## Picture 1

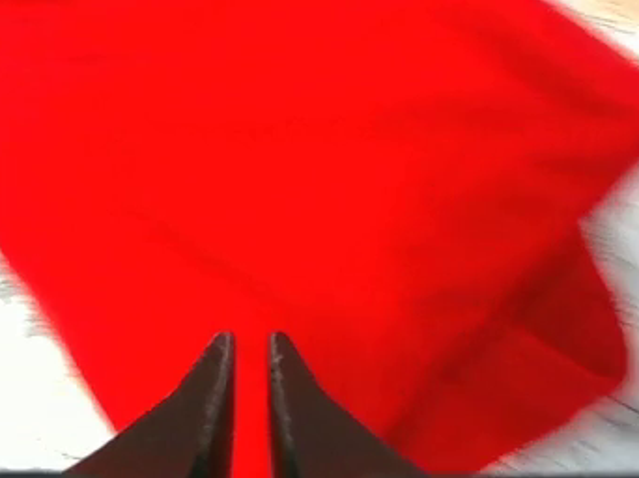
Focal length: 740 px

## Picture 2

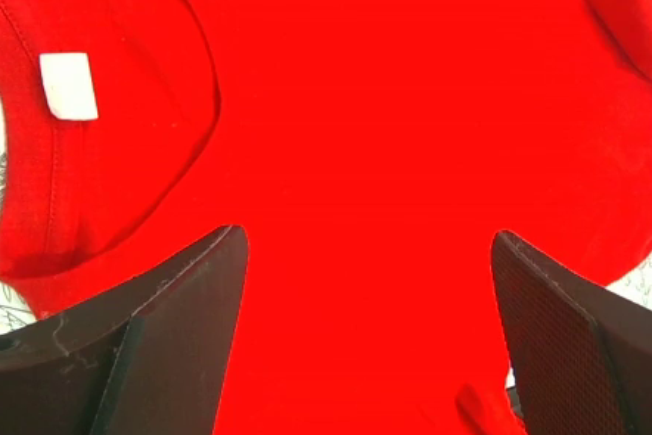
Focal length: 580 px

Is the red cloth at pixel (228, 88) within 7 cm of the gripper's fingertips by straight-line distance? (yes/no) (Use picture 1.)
No.
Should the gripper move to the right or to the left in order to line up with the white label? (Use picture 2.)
left
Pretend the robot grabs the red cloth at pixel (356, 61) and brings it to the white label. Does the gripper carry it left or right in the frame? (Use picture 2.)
left
